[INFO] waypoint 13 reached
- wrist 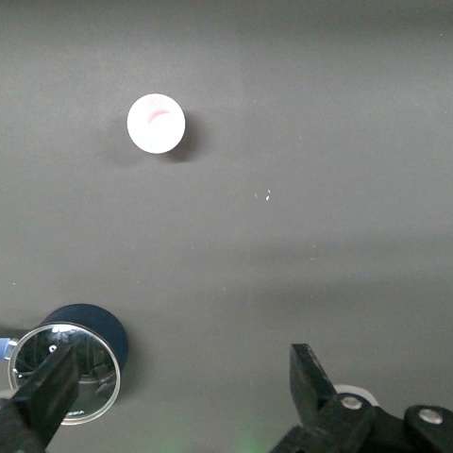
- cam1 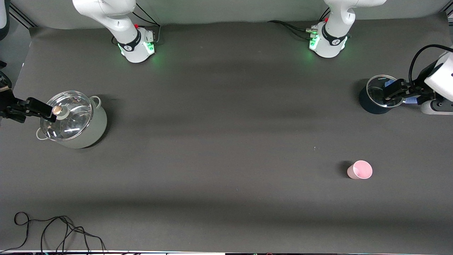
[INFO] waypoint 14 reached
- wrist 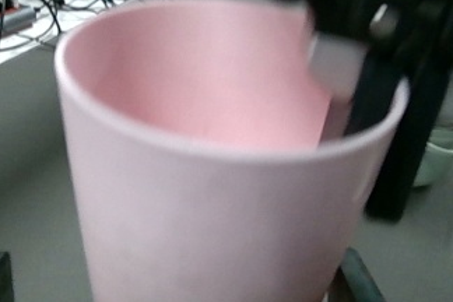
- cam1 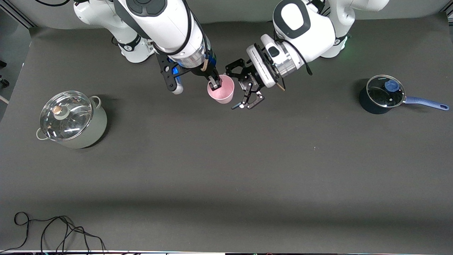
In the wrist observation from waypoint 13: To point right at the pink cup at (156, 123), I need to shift 60 millimetres to the left and 178 millimetres up.
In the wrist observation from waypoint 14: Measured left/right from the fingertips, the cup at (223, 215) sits 14 millimetres to the right.
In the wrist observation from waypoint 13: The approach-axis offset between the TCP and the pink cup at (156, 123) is 345 millimetres.
